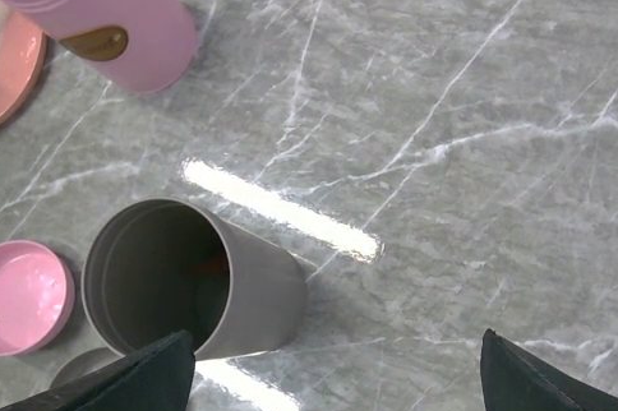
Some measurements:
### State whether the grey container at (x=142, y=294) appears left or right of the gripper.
Left.

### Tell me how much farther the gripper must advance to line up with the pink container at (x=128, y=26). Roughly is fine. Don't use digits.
Thirty-four centimetres.

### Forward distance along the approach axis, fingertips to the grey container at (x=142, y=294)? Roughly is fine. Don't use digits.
Fifteen centimetres.

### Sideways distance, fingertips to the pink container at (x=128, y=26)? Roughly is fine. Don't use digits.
Eighteen centimetres to the left.

